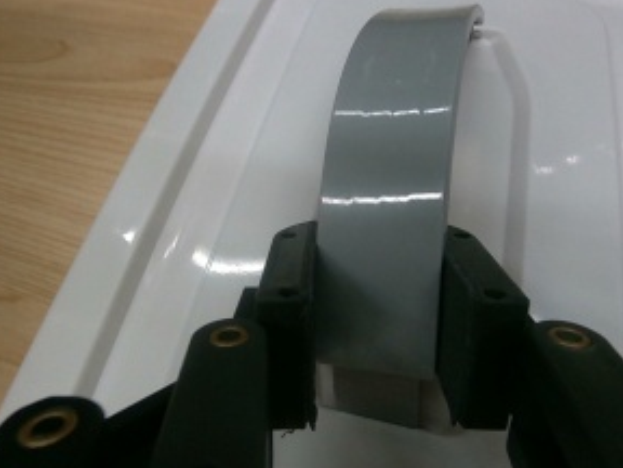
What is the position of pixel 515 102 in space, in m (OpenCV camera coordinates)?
(0.065, -0.042, 0.149)

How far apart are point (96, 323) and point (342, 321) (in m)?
0.07

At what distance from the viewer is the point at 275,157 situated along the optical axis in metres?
0.15

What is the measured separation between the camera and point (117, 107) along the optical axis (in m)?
0.17

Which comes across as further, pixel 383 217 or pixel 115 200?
pixel 115 200

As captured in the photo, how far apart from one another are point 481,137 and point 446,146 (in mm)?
64

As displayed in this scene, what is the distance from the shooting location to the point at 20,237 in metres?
0.14

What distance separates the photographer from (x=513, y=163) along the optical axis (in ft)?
0.45

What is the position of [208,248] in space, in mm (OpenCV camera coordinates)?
(-29, 4, 135)

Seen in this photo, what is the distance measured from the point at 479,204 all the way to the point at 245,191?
68 mm

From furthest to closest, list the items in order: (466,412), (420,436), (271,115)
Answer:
(271,115)
(420,436)
(466,412)

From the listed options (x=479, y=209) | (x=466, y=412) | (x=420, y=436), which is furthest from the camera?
(x=479, y=209)

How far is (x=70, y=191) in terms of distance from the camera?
0.15 m

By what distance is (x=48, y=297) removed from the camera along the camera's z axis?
0.435ft

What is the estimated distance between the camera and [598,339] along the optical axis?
2.63 inches

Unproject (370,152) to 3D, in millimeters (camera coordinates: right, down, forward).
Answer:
(11, -16, 91)

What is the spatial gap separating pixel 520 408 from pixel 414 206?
0.04 m

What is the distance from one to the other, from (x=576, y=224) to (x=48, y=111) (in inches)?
6.94

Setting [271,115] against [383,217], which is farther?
[271,115]

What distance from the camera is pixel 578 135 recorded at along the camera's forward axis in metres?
0.14

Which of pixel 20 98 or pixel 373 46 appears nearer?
pixel 373 46

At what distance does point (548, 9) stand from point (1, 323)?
0.20 metres

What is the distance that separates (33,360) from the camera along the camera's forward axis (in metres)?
0.12
